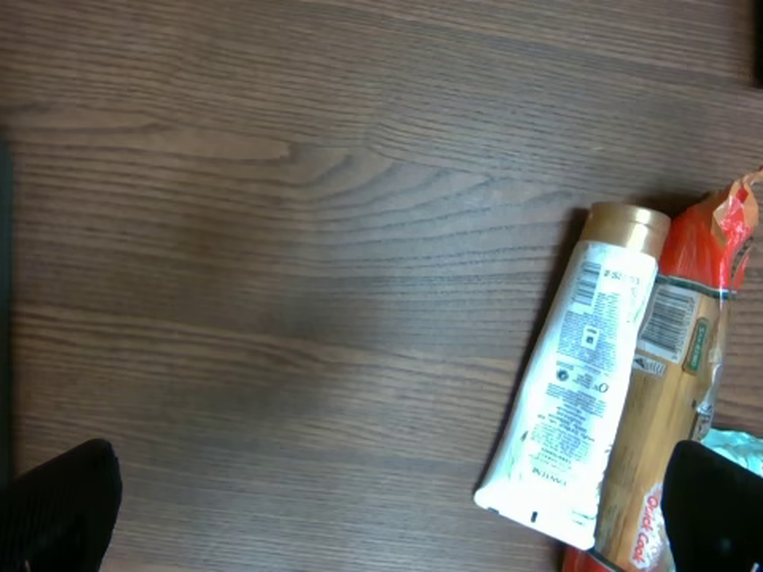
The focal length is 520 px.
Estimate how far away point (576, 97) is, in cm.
33.9
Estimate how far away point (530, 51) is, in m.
0.34
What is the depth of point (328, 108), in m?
0.33
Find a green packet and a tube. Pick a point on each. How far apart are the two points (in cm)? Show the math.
Green packet: at (757, 453), depth ≈ 35.5 cm
Tube: at (538, 490), depth ≈ 32.9 cm
Gap in the image plane ≈ 16.2 cm
Depth gap = 35.5 - 32.9 = 2.6 cm
Total distance = √(gap in the image plane² + depth gap²) = √(16.2² + 2.6²) = 16.4 cm
